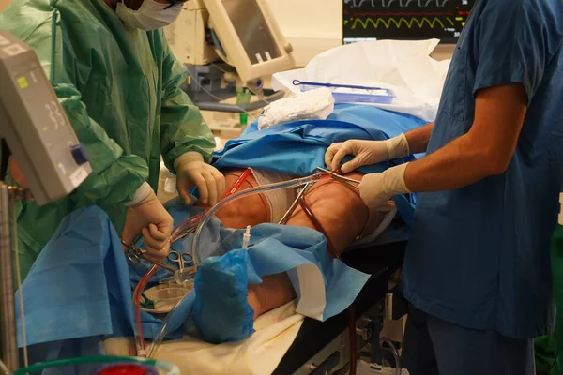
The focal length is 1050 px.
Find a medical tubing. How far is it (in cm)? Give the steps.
Location: (206, 220)
Endpoints: (148, 355), (315, 173)
Size in the image = √((315 - 148)² + (355 - 173)²) = 247 px
Real size ≈ 60.5 cm
Distance from the camera = focal length · real size / size in the image = 1050 · 60.5 / 247 = 257.2 cm
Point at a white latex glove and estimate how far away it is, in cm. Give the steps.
Location: (365, 153)
Endpoints: (325, 159), (407, 145)
Size in the image = √((407 - 325)² + (159 - 145)²) = 83 px
Real size ≈ 21.5 cm
Distance from the camera = focal length · real size / size in the image = 1050 · 21.5 / 83 = 272.0 cm
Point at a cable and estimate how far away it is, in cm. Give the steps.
Location: (19, 281)
Endpoints: (2, 159), (26, 366)
Size in the image = √((26 - 2)² + (366 - 159)²) = 208 px
Real size ≈ 36.3 cm
Distance from the camera = focal length · real size / size in the image = 1050 · 36.3 / 208 = 183.2 cm
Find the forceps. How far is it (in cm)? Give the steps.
Location: (140, 255)
Endpoints: (121, 243), (174, 271)
Size in the image = √((174 - 121)² + (271 - 243)²) = 60 px
Real size ≈ 13.3 cm
Distance from the camera = focal length · real size / size in the image = 1050 · 13.3 / 60 = 232.8 cm
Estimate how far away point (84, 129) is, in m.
1.994
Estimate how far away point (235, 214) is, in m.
2.591
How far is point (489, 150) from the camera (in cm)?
220.8
